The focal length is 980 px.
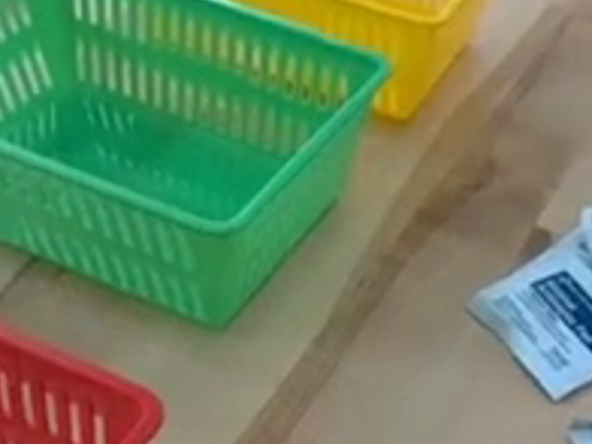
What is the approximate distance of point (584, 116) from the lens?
44.5 centimetres

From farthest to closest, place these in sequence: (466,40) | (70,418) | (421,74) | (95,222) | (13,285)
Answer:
(466,40), (421,74), (13,285), (95,222), (70,418)

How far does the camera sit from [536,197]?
0.396 meters

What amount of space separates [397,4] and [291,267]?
19.1 cm

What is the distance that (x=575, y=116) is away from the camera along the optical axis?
44.5 cm

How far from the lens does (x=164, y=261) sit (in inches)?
12.48

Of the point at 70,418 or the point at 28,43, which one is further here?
the point at 28,43

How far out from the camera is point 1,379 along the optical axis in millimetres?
263

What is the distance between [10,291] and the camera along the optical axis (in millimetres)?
350

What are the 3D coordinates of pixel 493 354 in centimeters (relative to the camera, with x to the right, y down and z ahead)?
(6.7, 4.5, 33.0)

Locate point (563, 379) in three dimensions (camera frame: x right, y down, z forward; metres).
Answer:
(0.089, 0.052, 0.318)

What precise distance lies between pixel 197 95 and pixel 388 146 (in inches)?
3.06

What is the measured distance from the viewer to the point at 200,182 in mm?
398

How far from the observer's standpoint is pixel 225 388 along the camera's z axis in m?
0.318

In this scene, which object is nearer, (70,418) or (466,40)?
(70,418)

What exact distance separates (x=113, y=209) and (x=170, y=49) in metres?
0.112

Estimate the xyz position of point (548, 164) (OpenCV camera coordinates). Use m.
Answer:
(0.107, -0.026, 0.415)

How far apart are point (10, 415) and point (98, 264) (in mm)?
77

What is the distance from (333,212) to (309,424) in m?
0.103

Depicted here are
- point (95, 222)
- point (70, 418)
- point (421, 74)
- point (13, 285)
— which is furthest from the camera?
point (421, 74)

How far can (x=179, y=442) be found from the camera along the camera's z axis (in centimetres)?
30.2

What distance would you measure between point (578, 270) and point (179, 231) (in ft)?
0.487

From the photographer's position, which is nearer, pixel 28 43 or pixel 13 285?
pixel 13 285
